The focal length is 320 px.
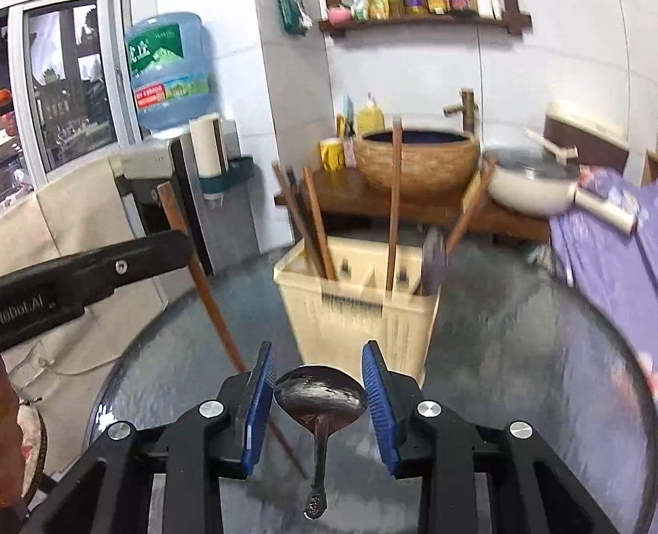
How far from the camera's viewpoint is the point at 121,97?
84.2cm

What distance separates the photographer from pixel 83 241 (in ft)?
2.711

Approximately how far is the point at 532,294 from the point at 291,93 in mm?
913

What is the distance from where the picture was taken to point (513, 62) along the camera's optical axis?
0.766 metres

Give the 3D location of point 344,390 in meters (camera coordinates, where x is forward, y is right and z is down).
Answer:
(0.110, 0.006, 0.046)

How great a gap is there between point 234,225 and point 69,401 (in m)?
0.938

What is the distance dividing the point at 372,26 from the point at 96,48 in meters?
1.029

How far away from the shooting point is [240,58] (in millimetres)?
802

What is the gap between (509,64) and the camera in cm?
77.8

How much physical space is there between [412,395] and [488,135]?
1153mm

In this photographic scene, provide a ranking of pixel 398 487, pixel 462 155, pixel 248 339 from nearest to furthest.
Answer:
pixel 398 487, pixel 248 339, pixel 462 155

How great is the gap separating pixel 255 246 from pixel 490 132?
38.69 inches

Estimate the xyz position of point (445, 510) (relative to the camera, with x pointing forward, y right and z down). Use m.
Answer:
(0.043, 0.022, 0.045)

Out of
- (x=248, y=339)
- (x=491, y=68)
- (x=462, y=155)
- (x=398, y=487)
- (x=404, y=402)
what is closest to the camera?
(x=404, y=402)

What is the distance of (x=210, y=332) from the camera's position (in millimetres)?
448

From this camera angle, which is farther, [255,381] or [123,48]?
[123,48]

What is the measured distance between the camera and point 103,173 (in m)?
0.850

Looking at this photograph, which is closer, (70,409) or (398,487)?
(398,487)

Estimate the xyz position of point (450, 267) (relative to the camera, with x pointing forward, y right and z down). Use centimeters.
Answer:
(52.9, 21.5, 0.1)

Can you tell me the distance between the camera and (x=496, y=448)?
2.36 inches

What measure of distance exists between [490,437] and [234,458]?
0.208 ft

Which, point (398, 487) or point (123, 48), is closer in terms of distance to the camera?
point (398, 487)

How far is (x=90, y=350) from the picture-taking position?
88.8cm
